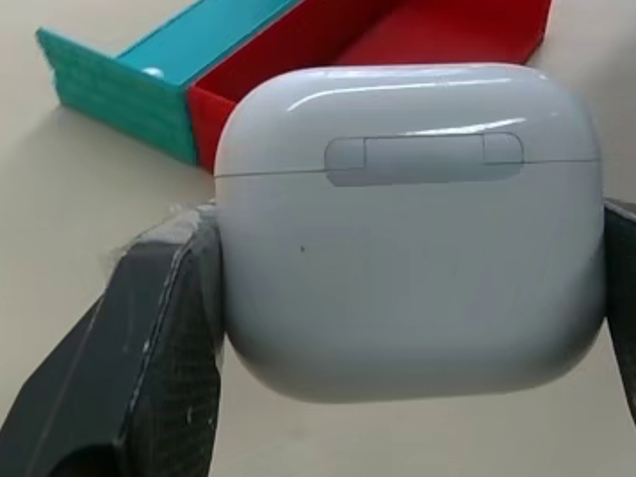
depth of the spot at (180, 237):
89 mm.
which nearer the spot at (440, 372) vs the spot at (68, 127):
The spot at (440, 372).
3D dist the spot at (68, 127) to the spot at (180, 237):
236 mm.
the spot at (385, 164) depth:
89 mm.
